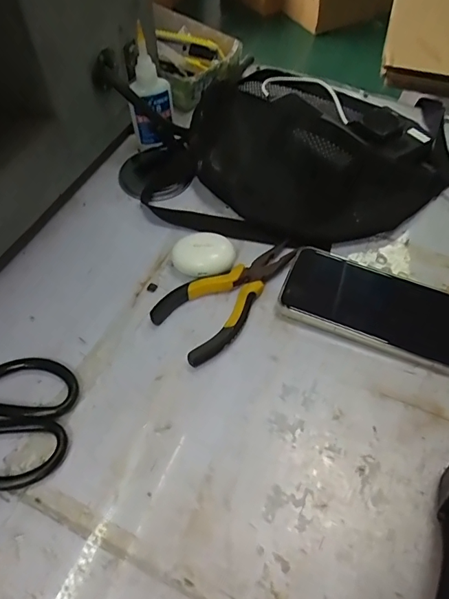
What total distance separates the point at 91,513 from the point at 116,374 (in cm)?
10.6

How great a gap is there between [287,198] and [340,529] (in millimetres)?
302

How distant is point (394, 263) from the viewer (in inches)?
16.95

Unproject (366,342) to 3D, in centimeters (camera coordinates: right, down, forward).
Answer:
(12.2, 3.6, 38.0)

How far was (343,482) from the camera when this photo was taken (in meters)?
0.33

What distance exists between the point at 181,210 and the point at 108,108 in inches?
5.35

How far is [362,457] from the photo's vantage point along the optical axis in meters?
0.33

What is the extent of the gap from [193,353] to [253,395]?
0.06m

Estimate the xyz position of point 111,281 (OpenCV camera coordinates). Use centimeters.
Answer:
(-10.8, -1.7, 42.6)

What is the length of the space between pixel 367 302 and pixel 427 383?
8.2 cm

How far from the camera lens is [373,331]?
377 millimetres

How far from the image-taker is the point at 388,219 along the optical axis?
465 millimetres

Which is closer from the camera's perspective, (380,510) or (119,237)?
(380,510)

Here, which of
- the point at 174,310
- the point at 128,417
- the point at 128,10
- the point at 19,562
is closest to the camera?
the point at 19,562

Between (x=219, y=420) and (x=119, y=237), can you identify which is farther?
(x=119, y=237)

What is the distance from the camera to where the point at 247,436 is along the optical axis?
0.34 metres

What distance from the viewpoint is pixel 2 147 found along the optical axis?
433 millimetres

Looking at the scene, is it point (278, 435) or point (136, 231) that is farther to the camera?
point (136, 231)

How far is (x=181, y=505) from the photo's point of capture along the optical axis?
0.32 m

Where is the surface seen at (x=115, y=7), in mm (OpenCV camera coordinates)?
(-109, -291, 443)

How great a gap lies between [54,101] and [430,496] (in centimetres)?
45.0

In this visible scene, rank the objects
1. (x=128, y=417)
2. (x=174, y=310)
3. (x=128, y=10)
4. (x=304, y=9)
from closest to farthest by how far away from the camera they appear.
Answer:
(x=128, y=417), (x=174, y=310), (x=128, y=10), (x=304, y=9)

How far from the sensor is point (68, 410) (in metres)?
0.36
